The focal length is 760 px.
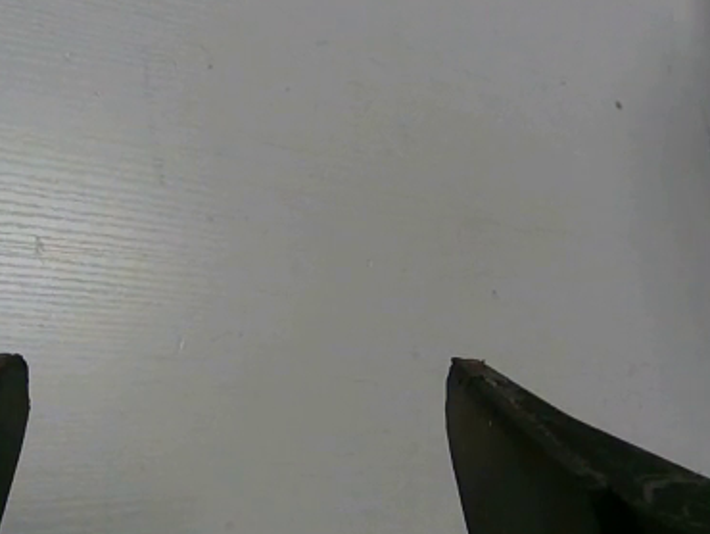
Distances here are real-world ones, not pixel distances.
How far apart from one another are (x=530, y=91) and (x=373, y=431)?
0.241m

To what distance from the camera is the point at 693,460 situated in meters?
0.538

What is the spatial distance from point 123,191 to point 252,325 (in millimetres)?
85

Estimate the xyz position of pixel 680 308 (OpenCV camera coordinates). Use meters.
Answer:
(0.224, 0.029, 0.552)

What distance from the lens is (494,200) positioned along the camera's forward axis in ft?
1.495

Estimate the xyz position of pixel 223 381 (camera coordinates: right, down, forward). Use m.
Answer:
(-0.059, 0.052, 0.334)

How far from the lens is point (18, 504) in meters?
0.274

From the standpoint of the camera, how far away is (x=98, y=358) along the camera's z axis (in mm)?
301

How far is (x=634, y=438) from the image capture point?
503 millimetres

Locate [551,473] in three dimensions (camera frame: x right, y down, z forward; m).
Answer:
(0.024, 0.026, 0.097)

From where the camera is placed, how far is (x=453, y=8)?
1.502 ft

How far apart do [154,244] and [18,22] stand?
108mm

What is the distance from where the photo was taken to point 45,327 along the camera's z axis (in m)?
0.290

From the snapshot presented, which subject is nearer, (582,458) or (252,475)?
(582,458)

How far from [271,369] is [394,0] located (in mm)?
220

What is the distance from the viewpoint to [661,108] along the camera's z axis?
573mm

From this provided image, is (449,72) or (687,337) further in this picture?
(687,337)

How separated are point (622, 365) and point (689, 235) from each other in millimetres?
129

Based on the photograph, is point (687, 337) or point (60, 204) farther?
point (687, 337)

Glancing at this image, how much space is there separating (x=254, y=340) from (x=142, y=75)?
13.0cm

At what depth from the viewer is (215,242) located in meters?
0.342

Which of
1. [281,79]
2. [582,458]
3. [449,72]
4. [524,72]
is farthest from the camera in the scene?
[524,72]

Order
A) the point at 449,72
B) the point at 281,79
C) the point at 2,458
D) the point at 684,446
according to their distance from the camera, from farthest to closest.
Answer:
the point at 684,446 → the point at 449,72 → the point at 281,79 → the point at 2,458
